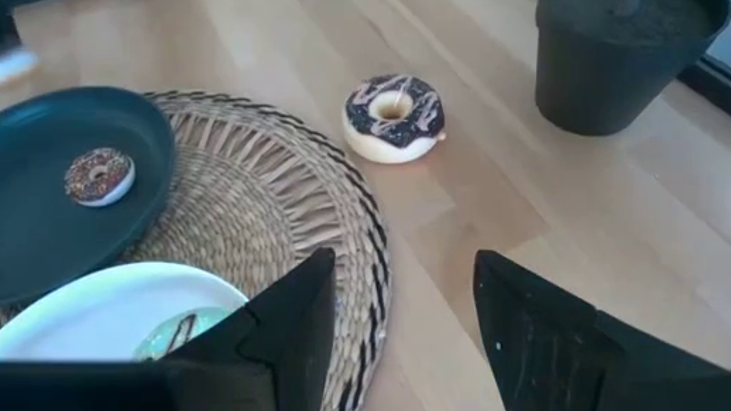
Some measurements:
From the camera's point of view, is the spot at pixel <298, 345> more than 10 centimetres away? no
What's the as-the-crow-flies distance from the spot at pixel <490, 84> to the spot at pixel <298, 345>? about 37.8 centimetres
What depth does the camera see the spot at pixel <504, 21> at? about 45.3 centimetres
